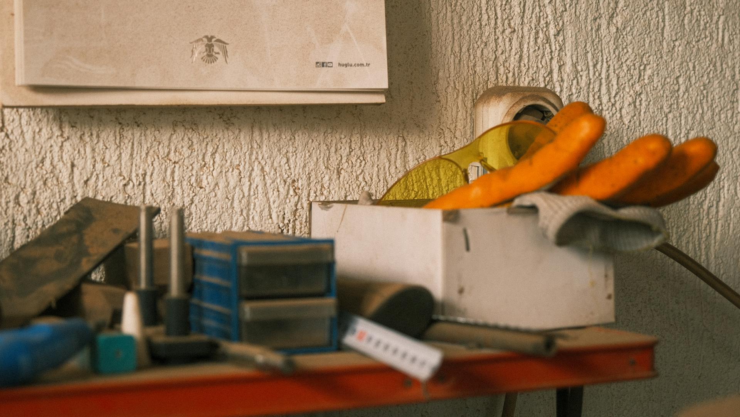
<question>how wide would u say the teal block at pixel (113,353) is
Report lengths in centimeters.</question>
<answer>About 2.7 cm across.</answer>
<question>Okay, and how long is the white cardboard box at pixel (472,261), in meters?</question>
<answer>Approximately 0.224 m.</answer>
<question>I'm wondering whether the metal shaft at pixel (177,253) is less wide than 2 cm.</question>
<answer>Yes</answer>
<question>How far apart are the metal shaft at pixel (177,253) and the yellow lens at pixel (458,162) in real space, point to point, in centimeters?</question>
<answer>I'd say 30.9 cm.</answer>
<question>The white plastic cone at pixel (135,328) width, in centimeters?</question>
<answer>1.4 cm wide.</answer>
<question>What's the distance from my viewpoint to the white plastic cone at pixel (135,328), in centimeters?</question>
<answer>The camera is 66.1 cm from the white plastic cone at pixel (135,328).</answer>
